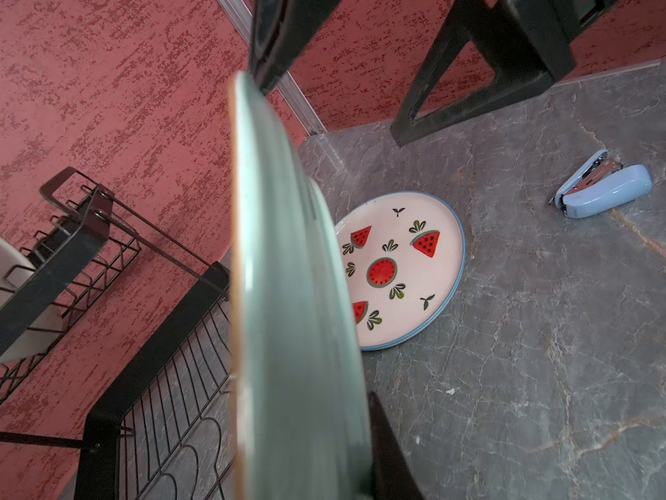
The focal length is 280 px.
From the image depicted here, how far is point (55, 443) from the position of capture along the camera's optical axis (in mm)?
356

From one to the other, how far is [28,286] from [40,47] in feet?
1.461

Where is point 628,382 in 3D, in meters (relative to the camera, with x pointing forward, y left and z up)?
(0.184, -0.199, -0.083)

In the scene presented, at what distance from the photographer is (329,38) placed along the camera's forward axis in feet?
1.824

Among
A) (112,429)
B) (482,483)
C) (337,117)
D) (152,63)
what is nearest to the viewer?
(482,483)

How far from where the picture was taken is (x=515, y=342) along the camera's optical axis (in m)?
0.232

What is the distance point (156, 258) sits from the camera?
0.560 meters

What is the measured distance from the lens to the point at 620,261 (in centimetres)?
22.1

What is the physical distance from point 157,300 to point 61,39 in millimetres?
420

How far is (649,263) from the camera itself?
21.0 centimetres

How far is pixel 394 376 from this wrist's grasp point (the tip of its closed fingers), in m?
0.201

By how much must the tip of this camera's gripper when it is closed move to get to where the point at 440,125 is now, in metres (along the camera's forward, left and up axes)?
(0.061, -0.058, 0.115)

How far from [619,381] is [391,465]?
8.83 inches

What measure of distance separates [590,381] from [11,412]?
745 mm

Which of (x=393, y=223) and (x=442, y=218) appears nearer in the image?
(x=442, y=218)

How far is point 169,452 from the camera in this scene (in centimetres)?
35.4

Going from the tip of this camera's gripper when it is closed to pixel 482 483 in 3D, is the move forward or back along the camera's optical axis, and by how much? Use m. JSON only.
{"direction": "forward", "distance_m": 0.104}

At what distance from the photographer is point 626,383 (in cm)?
18.4

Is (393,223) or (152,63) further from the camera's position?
(152,63)

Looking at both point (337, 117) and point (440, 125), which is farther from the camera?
point (337, 117)

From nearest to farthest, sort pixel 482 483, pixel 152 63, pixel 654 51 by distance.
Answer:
pixel 482 483
pixel 654 51
pixel 152 63

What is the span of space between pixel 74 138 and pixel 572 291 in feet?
2.232

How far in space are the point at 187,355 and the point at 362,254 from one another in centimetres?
32.4

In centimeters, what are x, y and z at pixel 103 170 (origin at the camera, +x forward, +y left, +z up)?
(48.7, 38.8, 12.6)

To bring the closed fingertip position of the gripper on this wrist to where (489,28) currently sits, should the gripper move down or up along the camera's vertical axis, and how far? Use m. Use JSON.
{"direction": "up", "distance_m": 0.151}

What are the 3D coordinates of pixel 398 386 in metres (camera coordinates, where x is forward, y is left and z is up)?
(0.267, -0.063, -0.122)

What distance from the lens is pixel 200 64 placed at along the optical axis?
57.3cm
